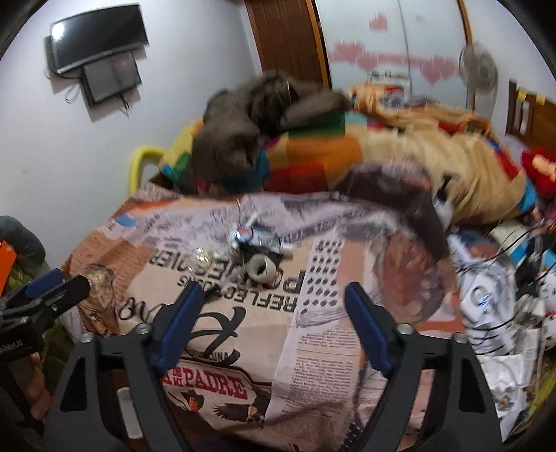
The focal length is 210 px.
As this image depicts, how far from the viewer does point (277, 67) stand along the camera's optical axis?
2.163m

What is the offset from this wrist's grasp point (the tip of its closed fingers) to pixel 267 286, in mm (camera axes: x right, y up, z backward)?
(-7, -45, -176)

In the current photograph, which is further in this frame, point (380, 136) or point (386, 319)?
point (380, 136)

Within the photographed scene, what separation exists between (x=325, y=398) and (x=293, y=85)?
2.303ft

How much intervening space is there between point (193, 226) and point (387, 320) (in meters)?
0.445

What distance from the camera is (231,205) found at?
18.80 inches

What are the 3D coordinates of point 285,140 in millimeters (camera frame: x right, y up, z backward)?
(35, 227, -510)

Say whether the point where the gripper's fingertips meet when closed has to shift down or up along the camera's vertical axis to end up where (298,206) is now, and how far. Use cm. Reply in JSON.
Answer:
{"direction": "up", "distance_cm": 8.4}

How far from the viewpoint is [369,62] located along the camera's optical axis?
1319 millimetres

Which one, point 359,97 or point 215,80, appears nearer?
point 359,97

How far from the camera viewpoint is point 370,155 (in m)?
0.431

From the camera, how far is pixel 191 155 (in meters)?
0.510

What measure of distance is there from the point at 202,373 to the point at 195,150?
48.6 cm

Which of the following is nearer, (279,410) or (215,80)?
(279,410)

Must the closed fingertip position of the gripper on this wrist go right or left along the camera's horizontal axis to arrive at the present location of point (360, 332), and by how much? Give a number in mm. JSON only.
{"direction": "right", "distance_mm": 41}

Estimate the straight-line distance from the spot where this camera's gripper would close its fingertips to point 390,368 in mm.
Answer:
85

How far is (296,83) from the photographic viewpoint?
21.23 inches

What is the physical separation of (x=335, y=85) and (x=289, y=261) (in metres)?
1.992

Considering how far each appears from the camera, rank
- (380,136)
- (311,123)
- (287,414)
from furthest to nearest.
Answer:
(311,123)
(380,136)
(287,414)

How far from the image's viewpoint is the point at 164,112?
129.6 centimetres

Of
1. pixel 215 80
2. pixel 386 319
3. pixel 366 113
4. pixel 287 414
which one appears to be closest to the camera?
pixel 386 319

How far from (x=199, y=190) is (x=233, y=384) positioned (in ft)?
2.042

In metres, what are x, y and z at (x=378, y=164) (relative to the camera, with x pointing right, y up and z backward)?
(0.238, 0.144, -0.414)

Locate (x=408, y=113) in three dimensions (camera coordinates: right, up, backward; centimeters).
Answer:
(42.9, 36.6, -49.6)

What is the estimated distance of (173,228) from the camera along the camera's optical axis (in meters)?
0.474

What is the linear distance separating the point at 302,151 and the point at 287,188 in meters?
0.101

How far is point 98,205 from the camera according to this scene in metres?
0.985
